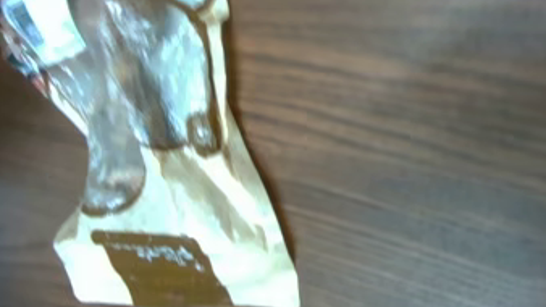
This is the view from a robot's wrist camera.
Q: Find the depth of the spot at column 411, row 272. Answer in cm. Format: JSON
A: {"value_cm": 25.1}
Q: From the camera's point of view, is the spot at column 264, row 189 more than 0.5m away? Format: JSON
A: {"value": false}
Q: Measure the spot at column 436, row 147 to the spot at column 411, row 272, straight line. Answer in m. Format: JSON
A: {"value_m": 0.065}
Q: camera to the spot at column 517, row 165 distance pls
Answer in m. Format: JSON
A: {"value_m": 0.212}
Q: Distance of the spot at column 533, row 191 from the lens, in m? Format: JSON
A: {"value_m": 0.212}
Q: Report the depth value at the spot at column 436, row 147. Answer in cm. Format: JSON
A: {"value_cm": 22.7}
